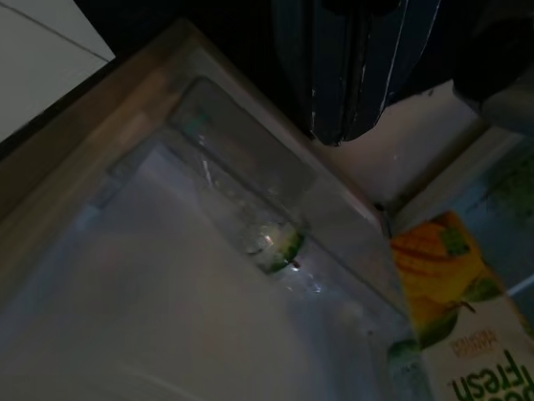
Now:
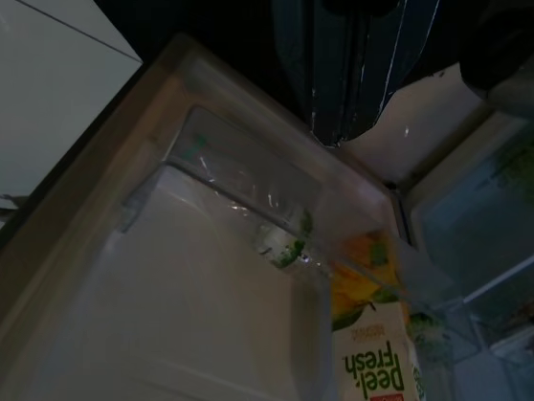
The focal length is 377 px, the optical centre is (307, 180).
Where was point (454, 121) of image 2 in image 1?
[443, 141]
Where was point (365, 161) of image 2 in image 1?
[352, 181]
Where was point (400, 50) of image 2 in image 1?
on the gripper
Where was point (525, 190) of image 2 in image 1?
[517, 213]
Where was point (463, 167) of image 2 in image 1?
[453, 188]
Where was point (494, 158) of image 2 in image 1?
[484, 180]
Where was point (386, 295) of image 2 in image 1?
moved
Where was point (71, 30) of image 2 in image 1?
[52, 35]
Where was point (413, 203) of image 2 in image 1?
[402, 225]
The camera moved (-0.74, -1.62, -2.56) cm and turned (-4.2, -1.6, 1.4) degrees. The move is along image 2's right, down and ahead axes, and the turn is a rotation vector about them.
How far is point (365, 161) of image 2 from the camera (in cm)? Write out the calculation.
Match in image 1: (352, 181)
Lens distortion: small
Without the rotation = (352, 181) rotated by (4.2, 1.6, -1.4) degrees = (363, 152)
Parallax in y = 152 - 161 = -9 px, too small to triangulate
Estimated depth: about 76.7 cm
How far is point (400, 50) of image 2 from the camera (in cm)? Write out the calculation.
Match in image 1: it moves with the camera, so can't triangulate
Estimated depth: about 7.2 cm
